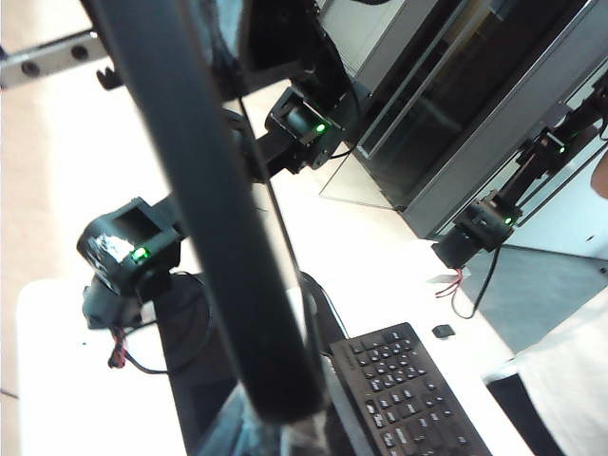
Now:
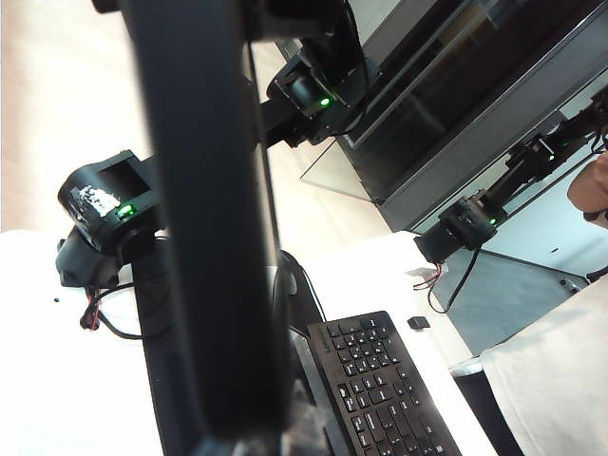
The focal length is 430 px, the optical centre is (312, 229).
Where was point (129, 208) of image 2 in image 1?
[143, 251]
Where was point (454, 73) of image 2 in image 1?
[463, 71]
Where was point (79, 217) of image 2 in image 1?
[97, 264]
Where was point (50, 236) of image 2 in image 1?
[75, 282]
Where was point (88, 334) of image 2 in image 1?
[116, 373]
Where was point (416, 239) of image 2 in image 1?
[434, 246]
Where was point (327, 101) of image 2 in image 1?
[322, 127]
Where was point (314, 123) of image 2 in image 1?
[313, 149]
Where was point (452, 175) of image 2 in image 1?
[473, 173]
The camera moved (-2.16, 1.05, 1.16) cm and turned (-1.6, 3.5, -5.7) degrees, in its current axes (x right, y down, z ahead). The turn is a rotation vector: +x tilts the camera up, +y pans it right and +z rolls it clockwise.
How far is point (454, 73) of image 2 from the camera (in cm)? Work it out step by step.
Same point in image 1: (463, 71)
Lens distortion: small
Corrected for the turn = (463, 71) rotated by (1.6, -3.5, 5.7) degrees = (451, 75)
Disparity in x = 451 - 454 = -3 px, too small to triangulate
Depth by eye ≈ 300.7 cm
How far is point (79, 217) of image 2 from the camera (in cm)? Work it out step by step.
Same point in image 1: (97, 264)
Lens distortion: small
Corrected for the turn = (97, 264) rotated by (1.6, -3.5, 5.7) degrees = (61, 229)
Disparity in x = 61 - 79 = -18 px
Pixels from centre = 61 - 312 = -251 px
Depth = (focal length × move right - pixels from centre × move ahead) / disparity = (430 × (-2.16) - (-251) × 1.16) / (-18) = (-928.8 - (-291.16)) / (-18) = -637.64 / (-18) = 35.4 cm
